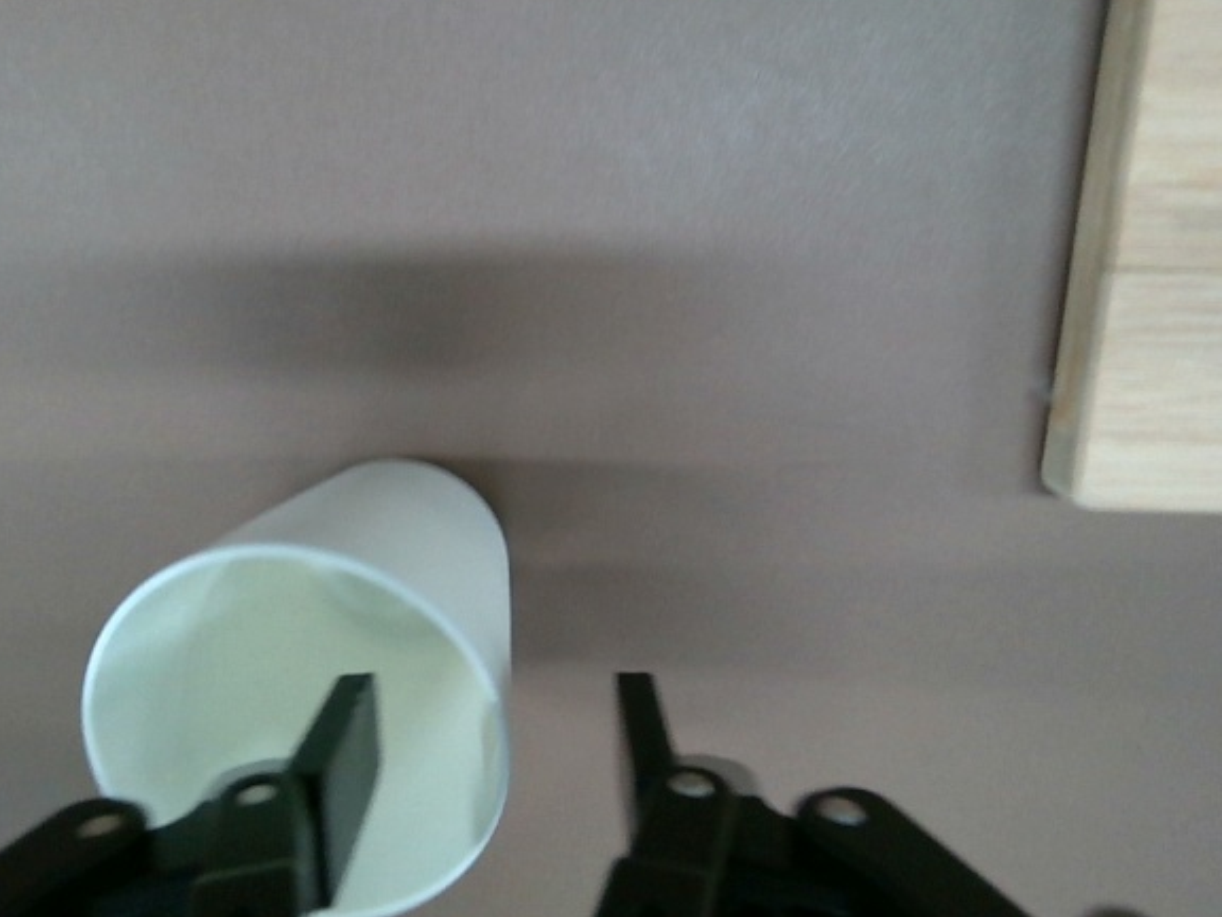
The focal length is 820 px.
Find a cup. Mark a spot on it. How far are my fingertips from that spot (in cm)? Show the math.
Where the fingertips would meet: pixel (493, 712), depth ≈ 16.4 cm
Cup: pixel (376, 574), depth ≈ 13.9 cm
Ahead = object depth - fingertip depth = 13.9 - 16.4 = -2.5 cm
Right of the fingertips ≈ -1.8 cm
Down from the fingertips ≈ -3.2 cm
Total distance = √(ahead² + right² + down²) = √((-2.5)² + (-1.8)² + (-3.2)²) = 4.4 cm
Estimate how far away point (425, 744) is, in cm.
18.5
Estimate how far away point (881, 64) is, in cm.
17.9
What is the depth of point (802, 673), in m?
0.216
